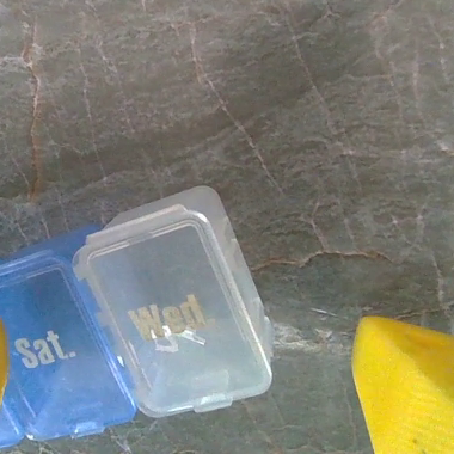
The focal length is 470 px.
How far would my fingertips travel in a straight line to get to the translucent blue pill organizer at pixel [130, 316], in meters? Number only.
0.012

